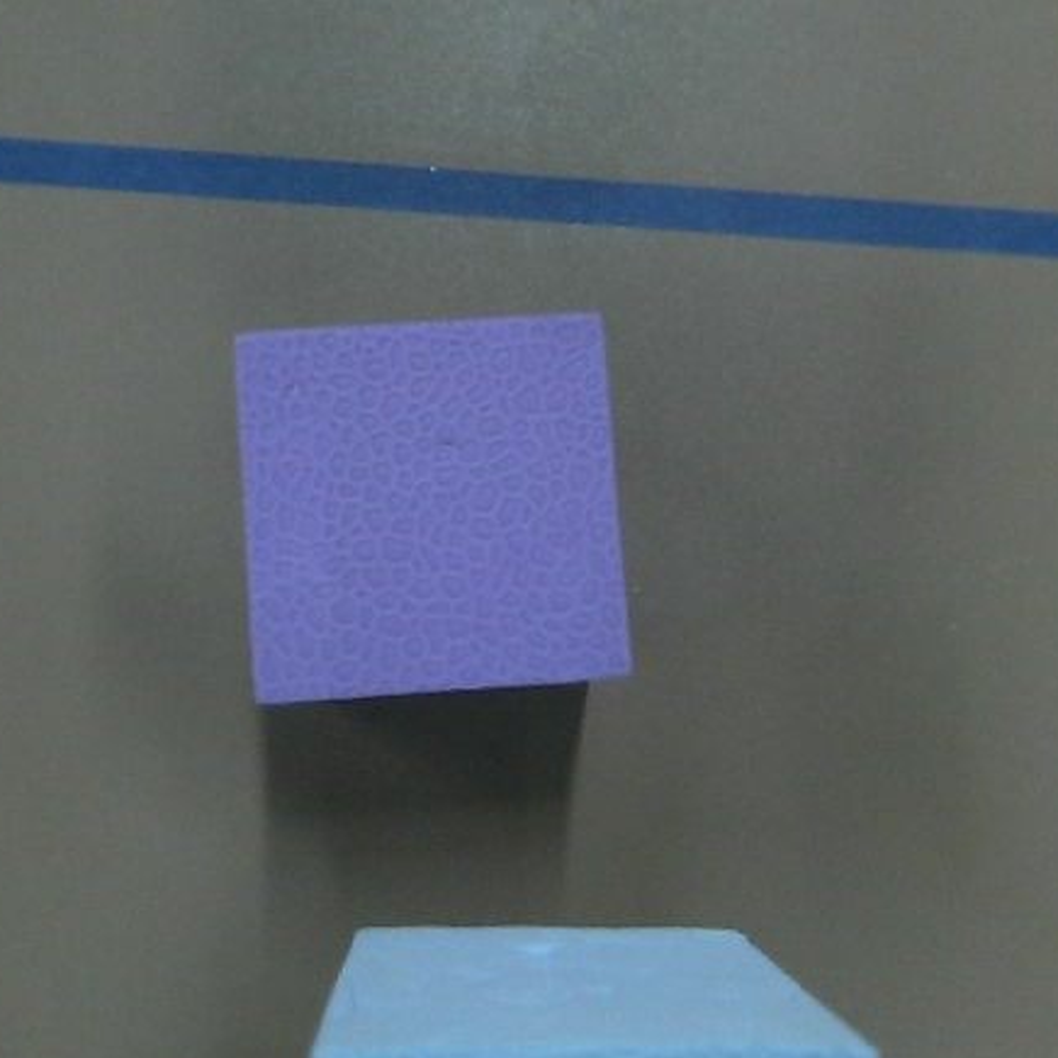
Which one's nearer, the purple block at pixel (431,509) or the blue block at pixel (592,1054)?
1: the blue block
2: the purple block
1: the blue block
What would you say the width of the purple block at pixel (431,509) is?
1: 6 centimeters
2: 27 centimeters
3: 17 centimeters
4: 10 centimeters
1: 6 centimeters
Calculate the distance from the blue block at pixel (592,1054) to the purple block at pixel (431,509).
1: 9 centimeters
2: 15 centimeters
1: 9 centimeters
